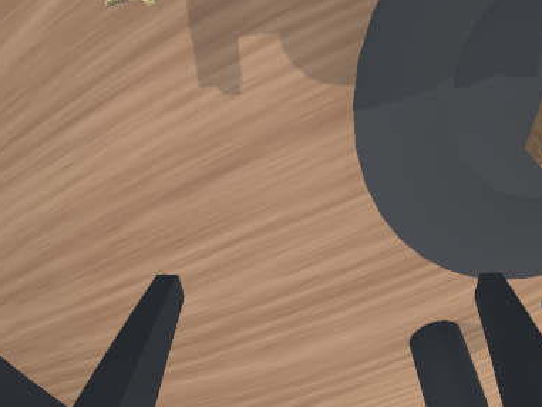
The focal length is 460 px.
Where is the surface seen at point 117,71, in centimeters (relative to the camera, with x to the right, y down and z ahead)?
(-6.4, -5.4, 17.6)

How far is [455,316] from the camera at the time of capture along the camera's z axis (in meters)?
0.265

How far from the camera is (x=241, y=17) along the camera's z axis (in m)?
0.164

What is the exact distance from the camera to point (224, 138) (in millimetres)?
194

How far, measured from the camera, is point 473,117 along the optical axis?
0.183 meters

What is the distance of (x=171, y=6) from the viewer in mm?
161

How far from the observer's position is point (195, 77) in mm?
178

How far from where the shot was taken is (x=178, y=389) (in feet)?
1.014

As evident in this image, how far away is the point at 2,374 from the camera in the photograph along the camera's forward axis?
1.768 m

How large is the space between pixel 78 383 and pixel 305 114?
0.269 m

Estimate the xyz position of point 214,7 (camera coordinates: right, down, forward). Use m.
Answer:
(-0.023, -0.074, 0.162)
